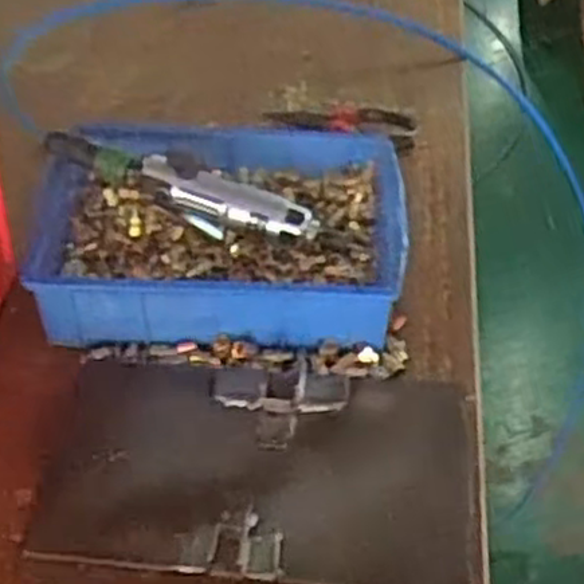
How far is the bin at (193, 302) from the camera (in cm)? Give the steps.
Endpoints: (26, 237), (410, 234)
Real size ≈ 32.3 cm
Size in the image = √((410 - 26)² + (237 - 234)²) = 384 px
Focal length ≈ 950 px
Depth = focal length · real size / size in the image = 950 · 32.3 / 384 = 79.9 cm
